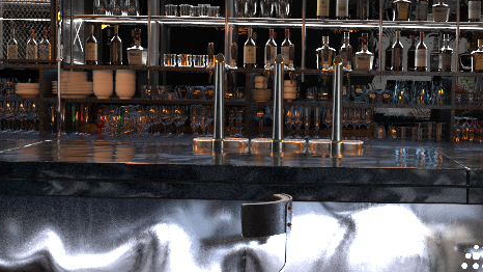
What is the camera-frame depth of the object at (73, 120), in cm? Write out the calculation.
Edge pixels: (73, 102), (74, 134)
Physical size across the view ≈ 23.5 cm
Apparent size = √((74 - 73)² + (134 - 102)²) = 32 px
Focal length ≈ 920 px
Depth = focal length · physical size / apparent size = 920 · 23.5 / 32 = 675.6 cm
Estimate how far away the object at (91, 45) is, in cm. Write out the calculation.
Edge pixels: (91, 25), (91, 64)
Physical size across the view ≈ 29.1 cm
Apparent size = 64 - 25 = 39 px
Depth = focal length · physical size / apparent size = 920 · 29.1 / 39 = 686.5 cm
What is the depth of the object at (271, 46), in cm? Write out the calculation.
Edge pixels: (269, 29), (269, 69)
Physical size across the view ≈ 30.2 cm
Apparent size = 69 - 29 = 40 px
Depth = focal length · physical size / apparent size = 920 · 30.2 / 40 = 694.6 cm
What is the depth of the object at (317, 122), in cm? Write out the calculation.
Edge pixels: (317, 106), (317, 138)
Physical size across the view ≈ 23.5 cm
Apparent size = 138 - 106 = 32 px
Depth = focal length · physical size / apparent size = 920 · 23.5 / 32 = 675.6 cm
